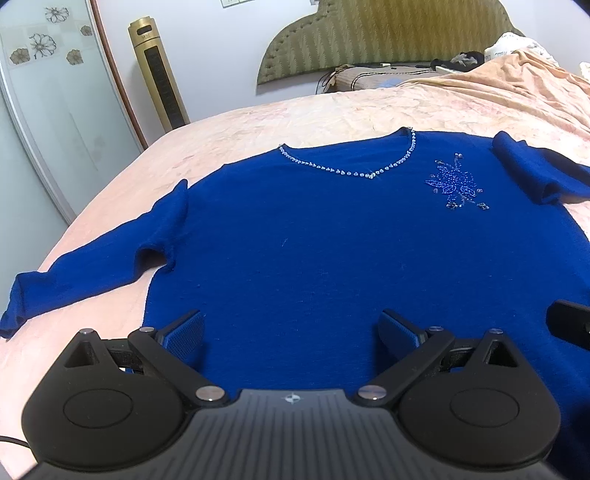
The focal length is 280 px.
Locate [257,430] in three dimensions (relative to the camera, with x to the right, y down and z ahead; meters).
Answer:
(-0.007, 0.038, 0.048)

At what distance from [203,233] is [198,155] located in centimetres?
27.2

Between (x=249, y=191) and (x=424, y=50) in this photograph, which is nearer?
(x=249, y=191)

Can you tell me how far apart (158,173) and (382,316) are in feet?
1.578

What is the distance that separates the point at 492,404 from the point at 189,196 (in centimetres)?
36.2

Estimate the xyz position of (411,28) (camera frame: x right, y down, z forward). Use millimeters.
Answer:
(666, -1203, 1065)

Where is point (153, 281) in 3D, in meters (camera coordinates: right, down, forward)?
(-0.129, 0.032, 0.234)

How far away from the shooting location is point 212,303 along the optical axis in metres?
0.206

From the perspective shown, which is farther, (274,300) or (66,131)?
(66,131)

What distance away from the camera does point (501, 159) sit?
0.270m

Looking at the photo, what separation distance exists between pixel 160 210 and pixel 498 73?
94.4 centimetres

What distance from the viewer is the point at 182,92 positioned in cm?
124.8

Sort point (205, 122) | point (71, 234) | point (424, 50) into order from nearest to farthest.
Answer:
point (71, 234)
point (205, 122)
point (424, 50)

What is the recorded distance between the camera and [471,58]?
799mm

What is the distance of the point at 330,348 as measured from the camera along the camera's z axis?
0.159m

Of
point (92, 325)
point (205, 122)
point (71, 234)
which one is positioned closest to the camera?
point (92, 325)

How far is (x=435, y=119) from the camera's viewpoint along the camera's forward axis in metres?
0.405

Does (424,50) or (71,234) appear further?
(424,50)

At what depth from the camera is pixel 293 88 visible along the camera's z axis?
4.312 ft

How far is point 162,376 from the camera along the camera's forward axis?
0.218ft

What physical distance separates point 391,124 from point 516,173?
23.7cm

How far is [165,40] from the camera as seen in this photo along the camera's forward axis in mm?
1035

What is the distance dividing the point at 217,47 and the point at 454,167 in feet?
4.515
